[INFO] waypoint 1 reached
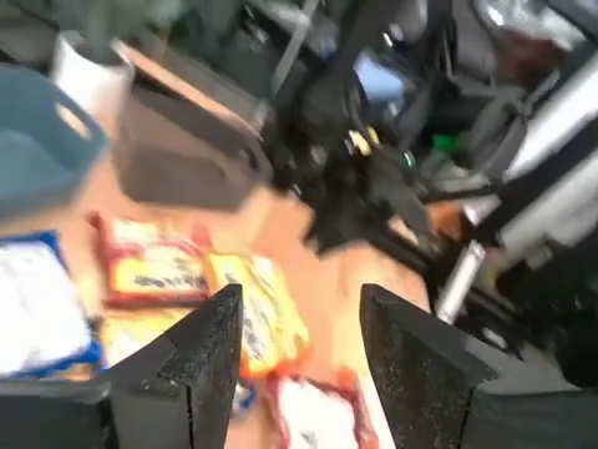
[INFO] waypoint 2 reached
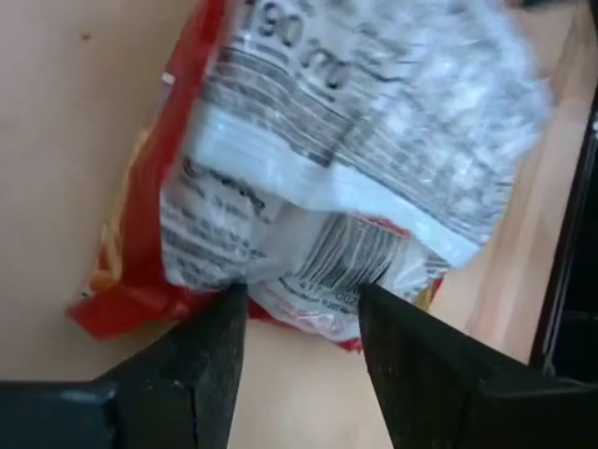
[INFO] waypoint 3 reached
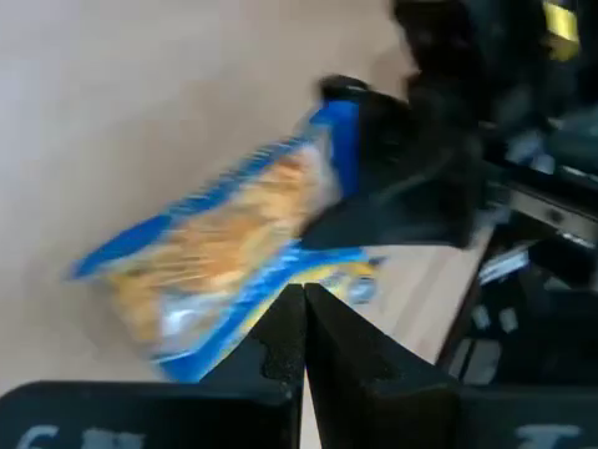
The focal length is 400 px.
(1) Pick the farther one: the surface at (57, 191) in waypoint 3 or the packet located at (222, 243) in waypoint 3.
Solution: the surface at (57, 191) in waypoint 3
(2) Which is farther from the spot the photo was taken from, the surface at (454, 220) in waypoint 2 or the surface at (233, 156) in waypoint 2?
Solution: the surface at (454, 220) in waypoint 2
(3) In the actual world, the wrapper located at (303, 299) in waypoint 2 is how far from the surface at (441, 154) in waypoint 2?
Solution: roughly 4.9 centimetres
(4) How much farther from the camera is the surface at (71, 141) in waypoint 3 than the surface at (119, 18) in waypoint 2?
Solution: 10.5 centimetres
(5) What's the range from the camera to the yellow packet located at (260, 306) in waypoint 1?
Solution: roughly 42.0 centimetres
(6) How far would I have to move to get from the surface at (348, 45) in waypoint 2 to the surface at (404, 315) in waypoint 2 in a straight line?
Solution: roughly 5.6 centimetres
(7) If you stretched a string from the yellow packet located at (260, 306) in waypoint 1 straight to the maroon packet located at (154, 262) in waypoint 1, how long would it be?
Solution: roughly 11.7 centimetres
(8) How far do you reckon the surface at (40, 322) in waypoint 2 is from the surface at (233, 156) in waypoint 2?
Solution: roughly 5.4 centimetres
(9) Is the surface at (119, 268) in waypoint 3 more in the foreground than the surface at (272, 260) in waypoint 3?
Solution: yes
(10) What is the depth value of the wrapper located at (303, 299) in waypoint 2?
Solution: roughly 10.4 centimetres
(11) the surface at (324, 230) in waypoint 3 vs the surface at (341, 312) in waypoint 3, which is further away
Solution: the surface at (324, 230) in waypoint 3
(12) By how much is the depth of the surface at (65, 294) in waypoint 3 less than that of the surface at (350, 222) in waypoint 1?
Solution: 23.8 centimetres
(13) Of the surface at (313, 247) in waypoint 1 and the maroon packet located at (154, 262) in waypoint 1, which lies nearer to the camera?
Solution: the maroon packet located at (154, 262) in waypoint 1
